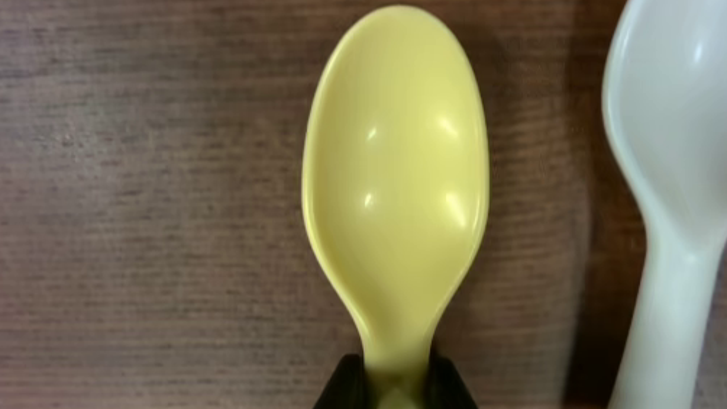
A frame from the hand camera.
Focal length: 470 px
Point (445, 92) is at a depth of 8.0 cm.
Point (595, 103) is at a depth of 8.4 cm.
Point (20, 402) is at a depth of 11.0 cm.
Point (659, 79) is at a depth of 7.5 cm.
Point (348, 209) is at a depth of 8.3 cm.
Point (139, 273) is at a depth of 10.1 cm.
